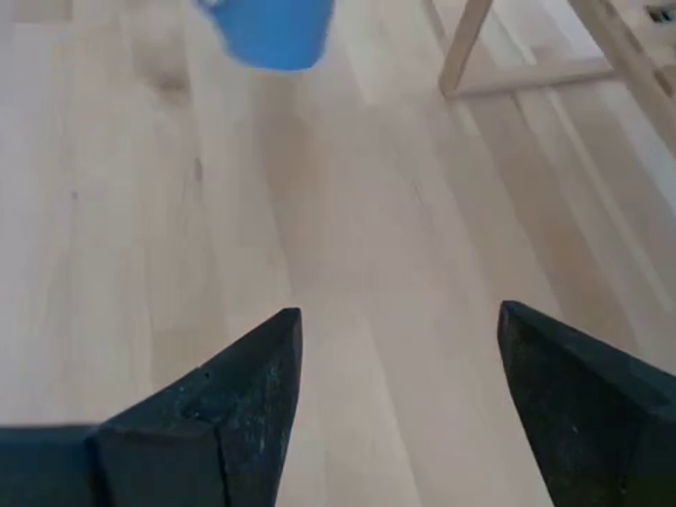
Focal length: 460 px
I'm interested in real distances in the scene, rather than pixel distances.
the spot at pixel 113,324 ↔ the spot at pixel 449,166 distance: 10.8 inches
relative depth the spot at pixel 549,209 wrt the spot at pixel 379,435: 3.4 inches
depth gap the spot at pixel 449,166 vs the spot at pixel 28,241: 2.3 inches
